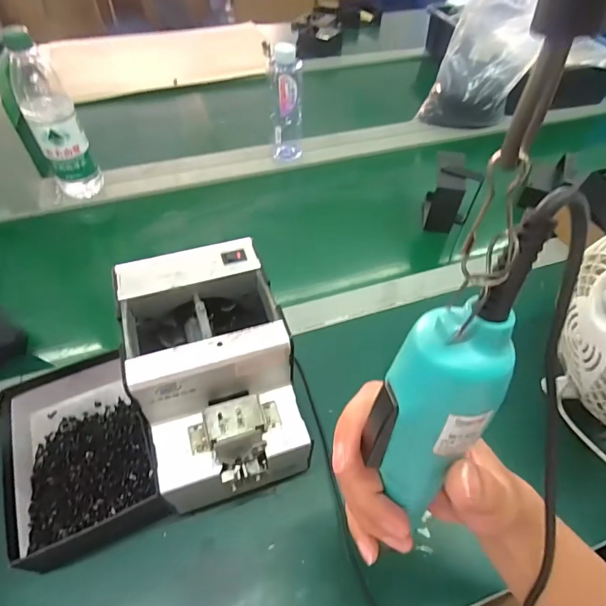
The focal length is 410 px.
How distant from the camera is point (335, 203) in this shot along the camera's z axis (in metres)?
0.937

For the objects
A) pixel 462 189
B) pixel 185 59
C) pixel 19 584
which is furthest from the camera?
pixel 185 59

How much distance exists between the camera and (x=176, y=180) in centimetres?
71.1

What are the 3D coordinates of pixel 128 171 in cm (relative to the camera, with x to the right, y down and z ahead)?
(-29.0, -21.8, 68.3)

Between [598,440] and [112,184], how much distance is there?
29.31 inches

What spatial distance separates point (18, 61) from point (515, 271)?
0.638 m

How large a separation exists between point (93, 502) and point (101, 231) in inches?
18.20

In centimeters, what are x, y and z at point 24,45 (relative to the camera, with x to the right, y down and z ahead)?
(-34.1, -31.6, 50.5)

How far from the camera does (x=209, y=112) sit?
1.431 m

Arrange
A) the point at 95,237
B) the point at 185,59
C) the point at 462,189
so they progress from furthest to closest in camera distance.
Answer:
the point at 185,59 → the point at 95,237 → the point at 462,189

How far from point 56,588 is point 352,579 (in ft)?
0.800

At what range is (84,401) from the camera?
1.413 feet

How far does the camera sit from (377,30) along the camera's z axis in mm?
1267

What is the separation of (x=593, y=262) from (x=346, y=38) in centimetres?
116.6

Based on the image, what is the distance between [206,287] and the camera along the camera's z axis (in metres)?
0.365

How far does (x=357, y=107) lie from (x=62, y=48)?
84.2cm

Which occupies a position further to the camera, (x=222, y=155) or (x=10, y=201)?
(x=222, y=155)

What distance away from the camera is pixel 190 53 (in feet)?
4.020

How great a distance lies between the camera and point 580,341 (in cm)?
37.5

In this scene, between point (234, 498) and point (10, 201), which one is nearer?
point (234, 498)

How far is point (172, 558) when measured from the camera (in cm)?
35.3

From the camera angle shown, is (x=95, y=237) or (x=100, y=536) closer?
(x=100, y=536)

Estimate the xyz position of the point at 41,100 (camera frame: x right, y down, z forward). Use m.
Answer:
(-0.346, -0.268, 0.544)
